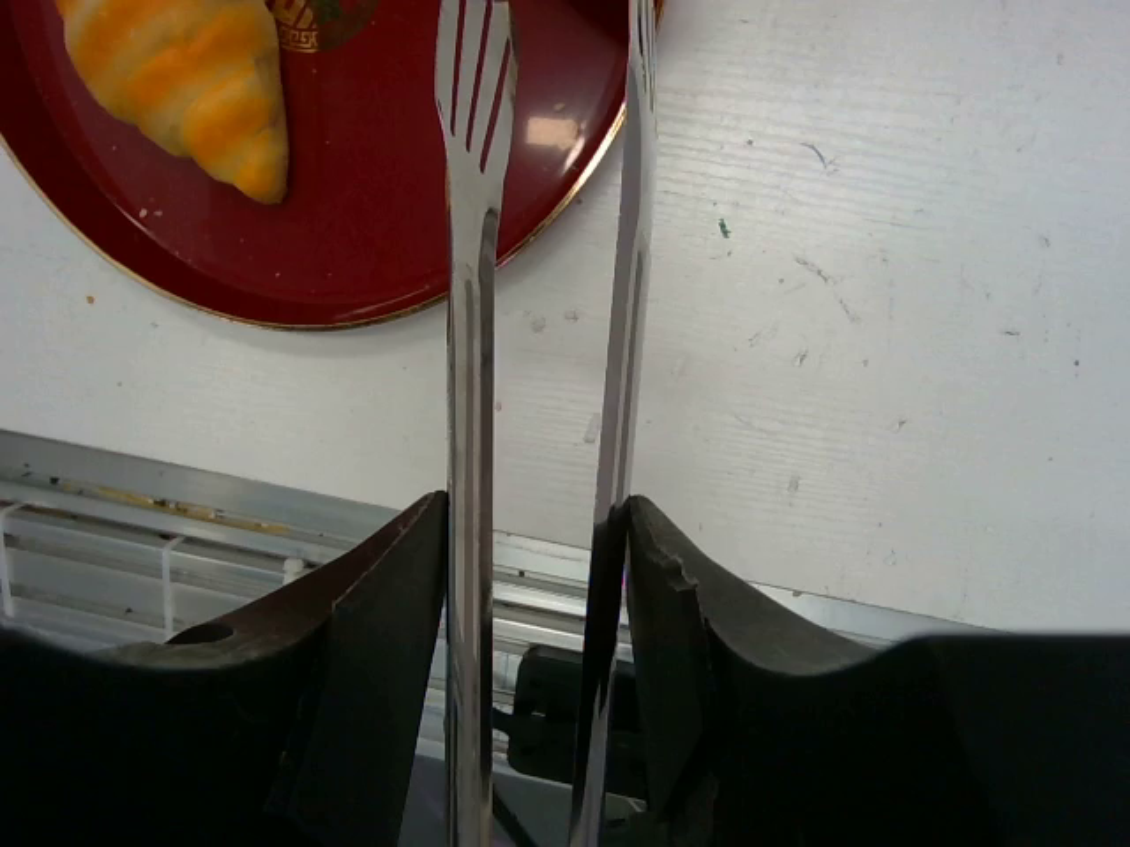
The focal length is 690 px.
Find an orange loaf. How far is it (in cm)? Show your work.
Location: (186, 69)
Edge pixels: (97, 101), (283, 101)
Apparent size = 283 - 97 = 186 px
True size ≈ 7.1 cm
Depth = focal length × true size / apparent size = 690 × 7.1 / 186 = 26.3 cm
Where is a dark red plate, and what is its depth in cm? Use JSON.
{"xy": [350, 251], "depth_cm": 30.9}
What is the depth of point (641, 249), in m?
0.292
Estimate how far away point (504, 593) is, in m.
0.341
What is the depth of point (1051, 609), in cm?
30.4
